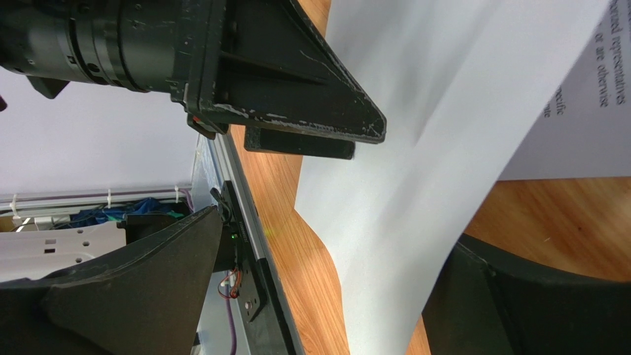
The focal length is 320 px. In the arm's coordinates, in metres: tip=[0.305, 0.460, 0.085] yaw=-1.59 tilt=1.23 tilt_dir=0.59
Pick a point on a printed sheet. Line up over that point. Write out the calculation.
Printed sheet: at (584, 96)
Where the gripper would land: (411, 205)
Gap right in the image ≈ 0.083 m
Gap up in the image ≈ 0.045 m
Image right, in the arm's axes = (cos(yaw), sin(yaw)) = (cos(-1.59), sin(-1.59)) = (-0.019, -1.000)
Image up, in the arm's axes = (-sin(yaw), cos(yaw)) = (1.000, -0.019)
Move = gap right * image right + gap up * image up = 0.083 * (-0.019, -1.000) + 0.045 * (1.000, -0.019) = (0.043, -0.084) m
Goal = tip + move = (0.305, 0.460) + (0.043, -0.084) = (0.348, 0.376) m
Length of the move = sqrt(0.043^2 + (-0.084)^2) = 0.094 m
Lined up before moving (within 0.02 m)? 0.094 >= 0.02, so no
